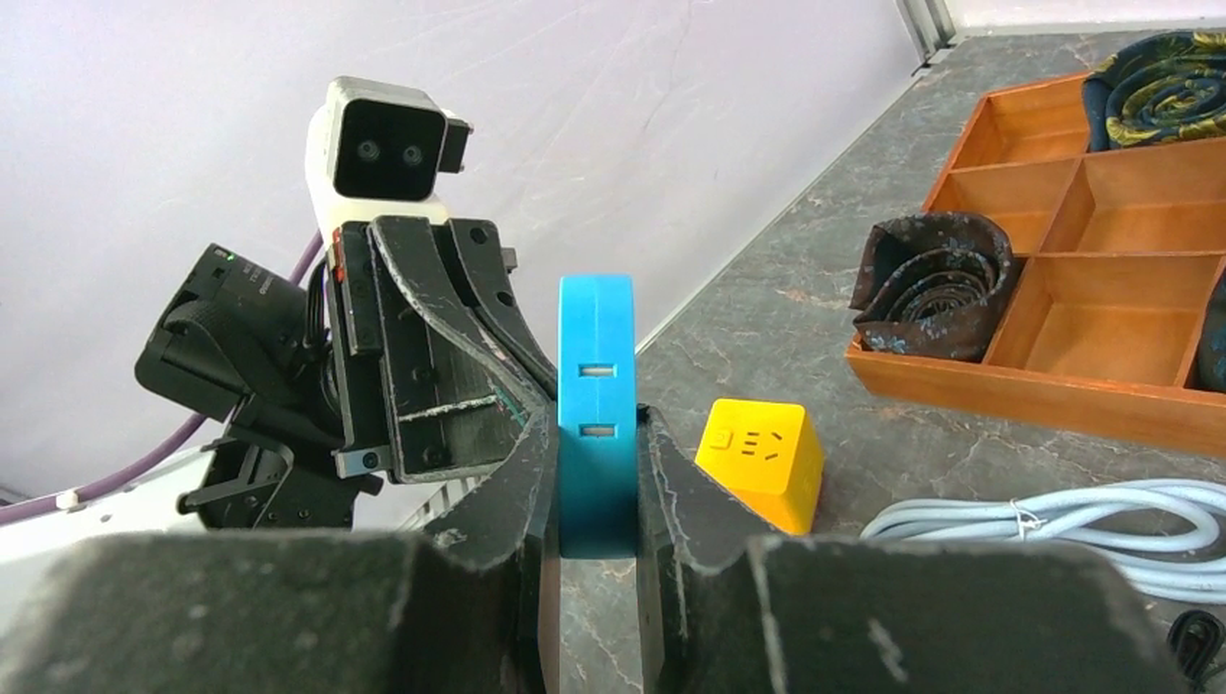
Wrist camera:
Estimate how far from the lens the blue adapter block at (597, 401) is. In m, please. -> ~0.13 m
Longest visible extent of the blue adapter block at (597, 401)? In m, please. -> ~0.06 m
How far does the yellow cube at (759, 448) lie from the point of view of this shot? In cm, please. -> ~37 cm
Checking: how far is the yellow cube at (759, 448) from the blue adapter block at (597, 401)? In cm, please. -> ~26 cm
